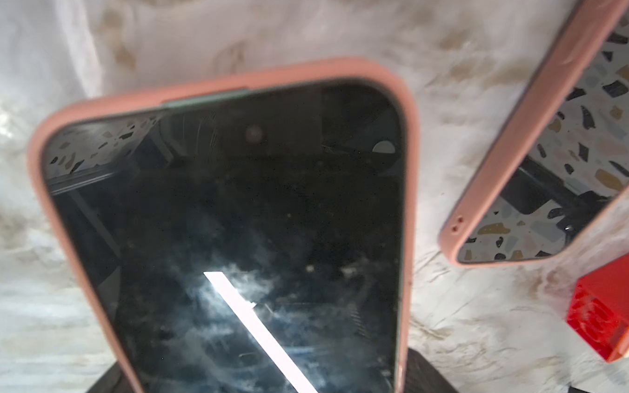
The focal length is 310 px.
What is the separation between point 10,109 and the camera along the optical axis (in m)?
0.062

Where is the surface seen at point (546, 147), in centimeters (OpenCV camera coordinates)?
(7.8, -1.6, 11.9)

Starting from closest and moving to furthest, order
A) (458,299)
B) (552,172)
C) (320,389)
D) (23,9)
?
(23,9) < (320,389) < (552,172) < (458,299)

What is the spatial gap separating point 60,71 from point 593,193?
191mm

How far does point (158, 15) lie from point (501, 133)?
4.63 inches

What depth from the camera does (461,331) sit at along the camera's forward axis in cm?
22.2

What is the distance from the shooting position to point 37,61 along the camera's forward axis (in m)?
0.060

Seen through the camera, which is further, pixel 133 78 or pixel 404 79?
pixel 404 79

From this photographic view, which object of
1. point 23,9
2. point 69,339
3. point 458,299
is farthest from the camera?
point 458,299

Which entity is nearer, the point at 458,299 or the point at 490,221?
the point at 490,221

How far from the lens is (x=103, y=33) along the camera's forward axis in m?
0.062

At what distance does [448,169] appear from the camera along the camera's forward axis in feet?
0.411

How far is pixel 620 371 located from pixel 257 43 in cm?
60.4

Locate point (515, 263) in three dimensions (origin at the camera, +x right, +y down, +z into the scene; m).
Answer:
(0.093, 0.029, 0.164)

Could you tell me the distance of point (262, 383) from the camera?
84 millimetres

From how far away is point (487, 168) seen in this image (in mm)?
126

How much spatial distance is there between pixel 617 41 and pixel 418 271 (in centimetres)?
10.3

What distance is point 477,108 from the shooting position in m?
0.112

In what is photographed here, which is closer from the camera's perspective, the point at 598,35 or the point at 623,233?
the point at 598,35

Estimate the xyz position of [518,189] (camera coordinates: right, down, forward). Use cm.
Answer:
(7.4, -0.3, 12.9)

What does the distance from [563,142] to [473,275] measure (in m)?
0.084

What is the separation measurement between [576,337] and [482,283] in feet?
0.631

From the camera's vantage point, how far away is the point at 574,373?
0.392 metres
